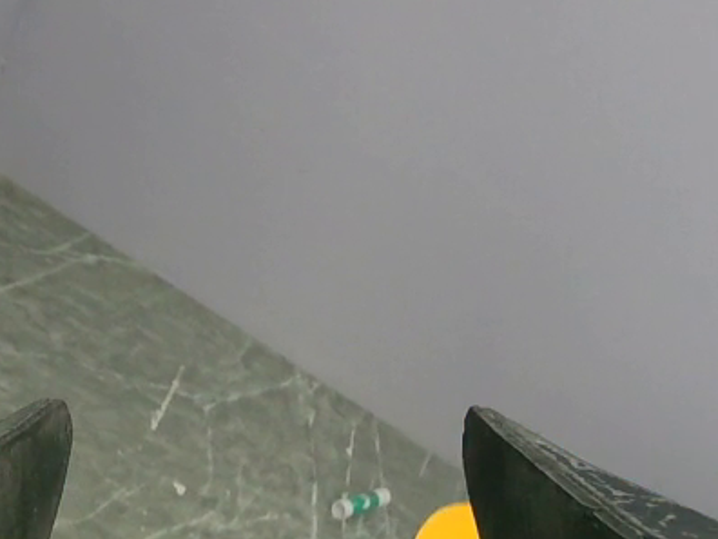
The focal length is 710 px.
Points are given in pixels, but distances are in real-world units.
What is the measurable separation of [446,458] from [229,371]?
1.078ft

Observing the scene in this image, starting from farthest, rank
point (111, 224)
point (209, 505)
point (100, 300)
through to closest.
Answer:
point (111, 224) → point (100, 300) → point (209, 505)

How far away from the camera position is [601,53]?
2.232 feet

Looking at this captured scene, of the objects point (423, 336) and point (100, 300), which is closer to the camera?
point (100, 300)

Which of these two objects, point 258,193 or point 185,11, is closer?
point 185,11

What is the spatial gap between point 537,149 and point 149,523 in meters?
0.503

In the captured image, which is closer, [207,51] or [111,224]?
[207,51]

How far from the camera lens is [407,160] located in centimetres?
74.2

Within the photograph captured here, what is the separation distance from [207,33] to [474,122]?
0.271 m

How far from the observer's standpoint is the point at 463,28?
0.677m

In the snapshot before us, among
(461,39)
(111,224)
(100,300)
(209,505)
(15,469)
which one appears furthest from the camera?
(111,224)

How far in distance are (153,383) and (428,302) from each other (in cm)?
32.1

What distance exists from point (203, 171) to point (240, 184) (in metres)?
0.041

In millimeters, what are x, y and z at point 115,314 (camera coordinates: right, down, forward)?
(-257, 47, 726)

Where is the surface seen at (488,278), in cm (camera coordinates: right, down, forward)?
(13.9, 1.1, 79.9)

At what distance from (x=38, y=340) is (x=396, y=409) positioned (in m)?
0.450

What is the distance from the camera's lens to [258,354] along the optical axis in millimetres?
838

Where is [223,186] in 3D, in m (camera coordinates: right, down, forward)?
(-0.147, -0.090, 0.769)

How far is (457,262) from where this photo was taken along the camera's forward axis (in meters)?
0.792

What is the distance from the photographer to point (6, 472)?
11.3 centimetres

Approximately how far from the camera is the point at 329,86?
710mm

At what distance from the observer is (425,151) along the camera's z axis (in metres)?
0.735

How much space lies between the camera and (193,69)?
71.0 centimetres
